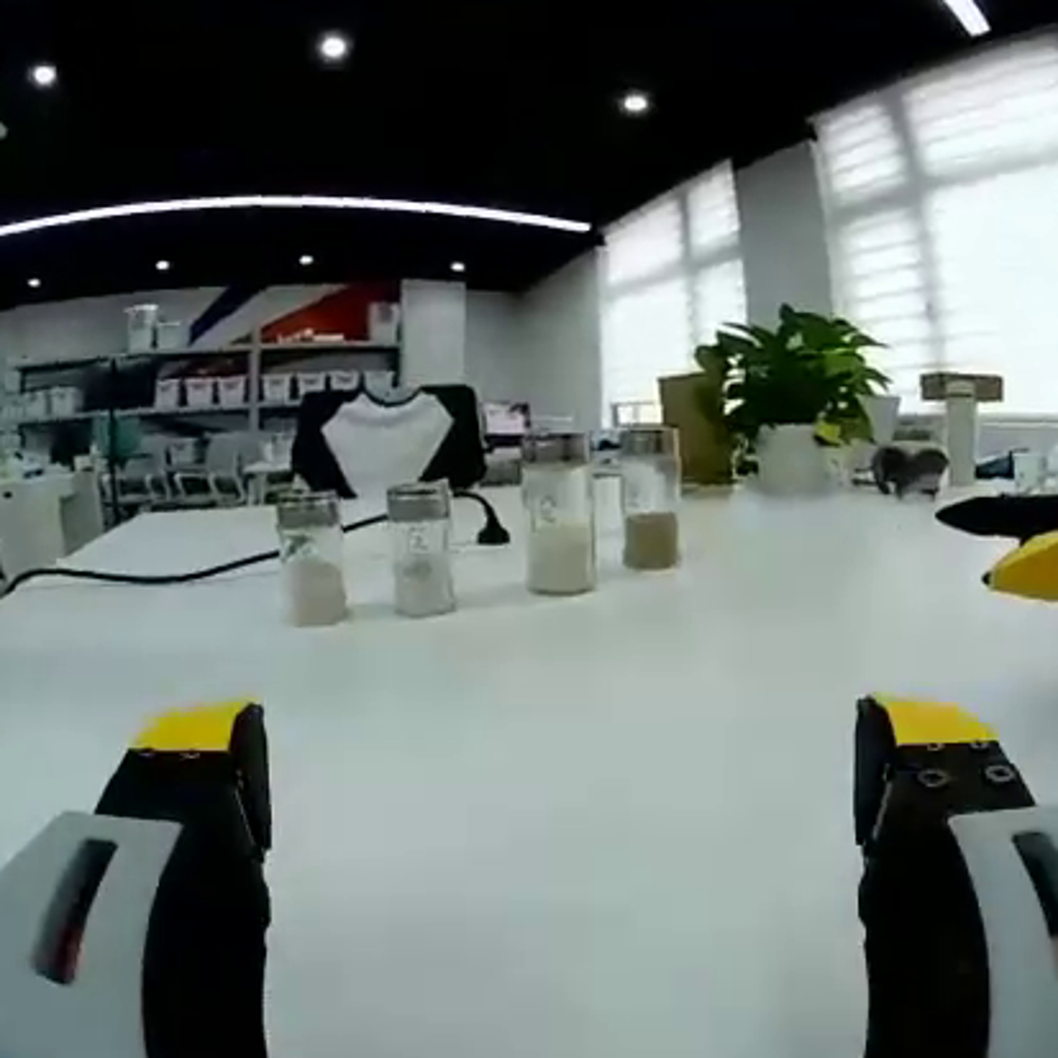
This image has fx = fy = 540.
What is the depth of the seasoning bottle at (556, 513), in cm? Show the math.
Real size ≈ 4.7 cm
Edges: (529, 514), (593, 512)
Size in pixels = √((593 − 529)² + (514 − 512)²) = 64 px
Depth = focal length × real size ÷ size in pixels = 540 × 4.7 ÷ 64 = 39.7 cm
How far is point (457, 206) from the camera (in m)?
3.53
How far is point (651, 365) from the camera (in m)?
3.92
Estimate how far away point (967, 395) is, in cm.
90.1
